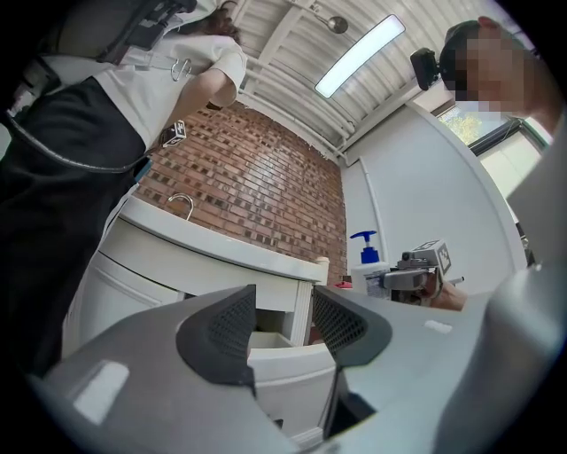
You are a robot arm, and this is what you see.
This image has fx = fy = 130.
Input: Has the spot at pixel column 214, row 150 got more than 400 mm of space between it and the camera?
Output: Yes
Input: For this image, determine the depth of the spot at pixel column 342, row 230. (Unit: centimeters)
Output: 144.7 cm
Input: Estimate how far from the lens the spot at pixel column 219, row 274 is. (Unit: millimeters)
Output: 291 mm
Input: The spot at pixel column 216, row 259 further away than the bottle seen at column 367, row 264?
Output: Yes
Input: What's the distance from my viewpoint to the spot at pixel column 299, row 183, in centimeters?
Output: 128.2 cm
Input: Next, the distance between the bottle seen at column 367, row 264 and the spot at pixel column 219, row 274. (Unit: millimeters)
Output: 310 mm
